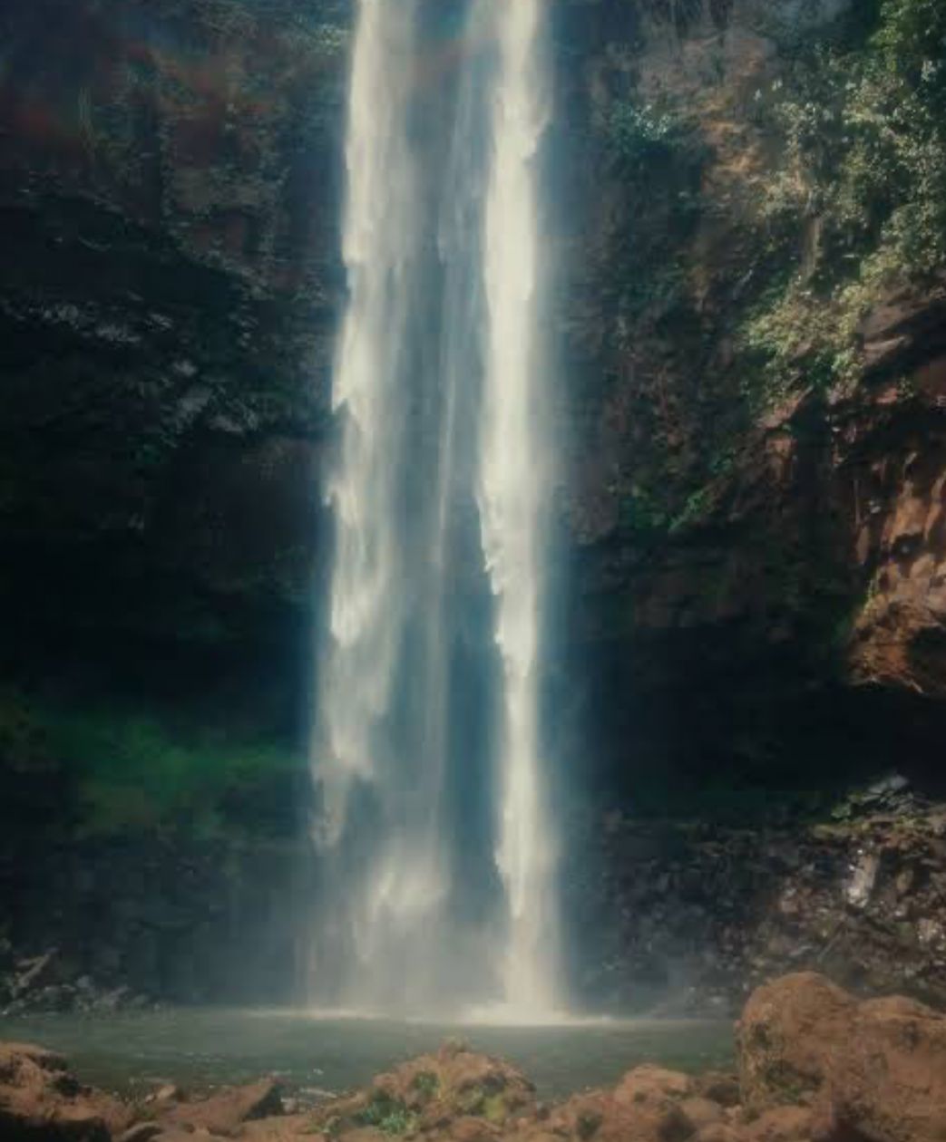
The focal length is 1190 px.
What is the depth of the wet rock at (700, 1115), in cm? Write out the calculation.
Endpoints: (682, 1110), (724, 1110)
Physical size ≈ 30.3 cm
Apparent size = 724 - 682 = 42 px
Depth = focal length × physical size / apparent size = 1190 × 30.3 / 42 = 858.5 cm
